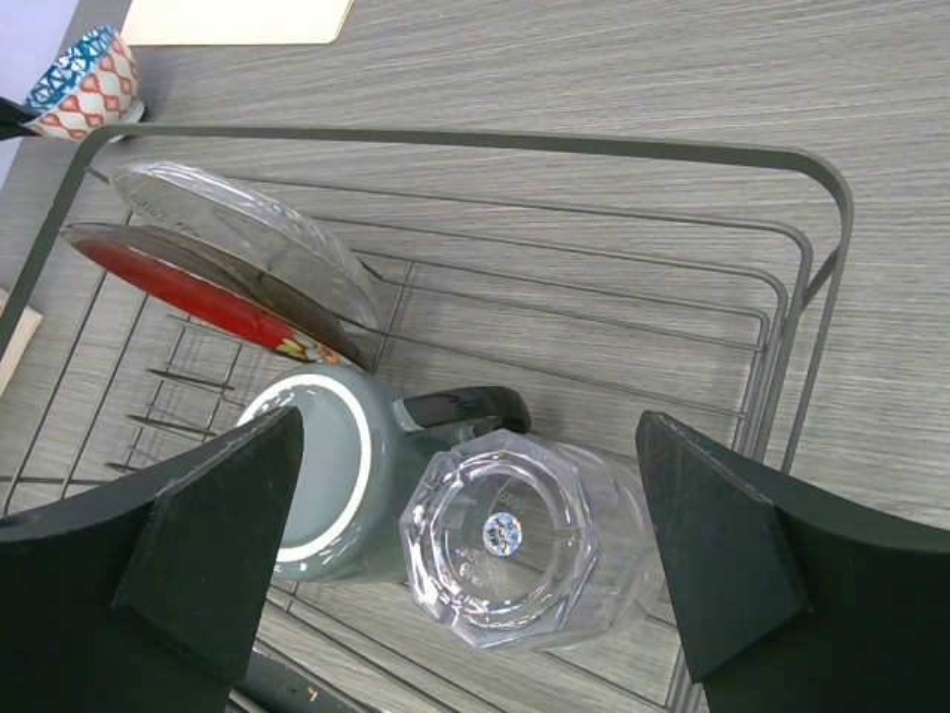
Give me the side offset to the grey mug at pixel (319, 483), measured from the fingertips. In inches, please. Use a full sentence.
Lining my fingers up with the grey mug at pixel (319, 483) takes a sideways move of 2.1 inches left.
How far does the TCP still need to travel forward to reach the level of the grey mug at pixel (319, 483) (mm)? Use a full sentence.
In the gripper's forward direction, the gap from the tips to the grey mug at pixel (319, 483) measures 17 millimeters.
